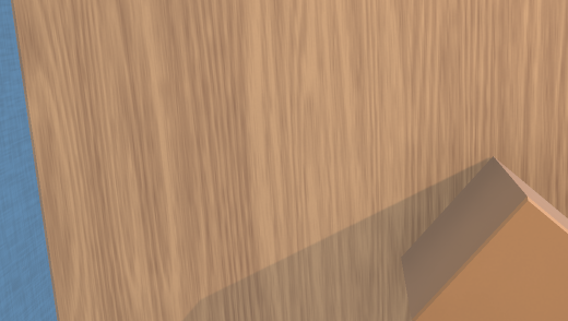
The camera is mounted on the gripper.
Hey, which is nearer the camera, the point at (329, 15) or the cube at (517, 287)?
cube at (517, 287)
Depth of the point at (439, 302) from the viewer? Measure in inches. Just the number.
7.6
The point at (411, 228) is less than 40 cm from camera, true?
yes
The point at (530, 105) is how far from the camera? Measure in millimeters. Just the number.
225
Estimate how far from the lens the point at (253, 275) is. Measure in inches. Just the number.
9.9
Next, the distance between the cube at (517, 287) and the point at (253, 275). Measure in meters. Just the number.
0.100
